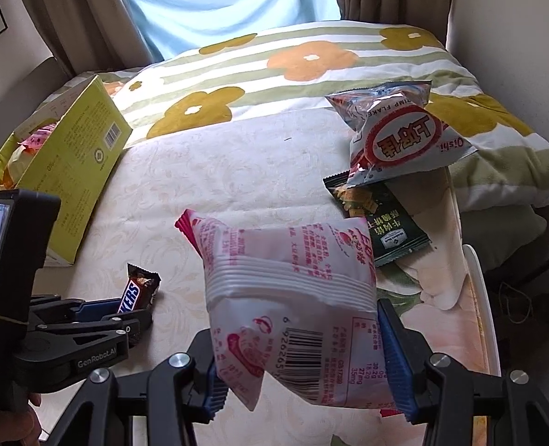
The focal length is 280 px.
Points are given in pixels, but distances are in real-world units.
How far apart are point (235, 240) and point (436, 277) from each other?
0.167 m

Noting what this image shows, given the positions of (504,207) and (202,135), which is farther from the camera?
(504,207)

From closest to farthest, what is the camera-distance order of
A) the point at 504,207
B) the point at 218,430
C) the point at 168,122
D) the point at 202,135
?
the point at 218,430 < the point at 202,135 < the point at 504,207 < the point at 168,122

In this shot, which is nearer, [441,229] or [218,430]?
[218,430]

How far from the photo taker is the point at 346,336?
85 millimetres

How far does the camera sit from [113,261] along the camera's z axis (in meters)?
0.270

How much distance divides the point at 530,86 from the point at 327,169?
0.739 m

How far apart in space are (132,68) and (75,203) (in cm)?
144.0

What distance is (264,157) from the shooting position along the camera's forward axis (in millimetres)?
301

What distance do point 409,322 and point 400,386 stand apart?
120 millimetres

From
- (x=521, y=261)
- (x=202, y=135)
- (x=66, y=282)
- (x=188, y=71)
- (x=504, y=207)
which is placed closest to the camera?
(x=66, y=282)

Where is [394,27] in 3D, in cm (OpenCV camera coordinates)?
(45.5, -80.4, 87.0)

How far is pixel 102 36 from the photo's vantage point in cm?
114.5

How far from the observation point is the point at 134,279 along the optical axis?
21.6 cm

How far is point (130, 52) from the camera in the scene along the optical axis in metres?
1.268

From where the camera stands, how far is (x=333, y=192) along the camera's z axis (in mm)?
244

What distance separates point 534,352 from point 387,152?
68.3 centimetres

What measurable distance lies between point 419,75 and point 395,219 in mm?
666

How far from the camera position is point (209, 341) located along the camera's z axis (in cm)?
8.9

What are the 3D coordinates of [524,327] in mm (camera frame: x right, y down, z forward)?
(563, 237, 424)

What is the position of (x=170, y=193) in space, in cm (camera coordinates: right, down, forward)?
(-11.8, -3.3, 30.5)

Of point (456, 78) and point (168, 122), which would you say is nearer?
point (456, 78)

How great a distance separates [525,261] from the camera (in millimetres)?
477
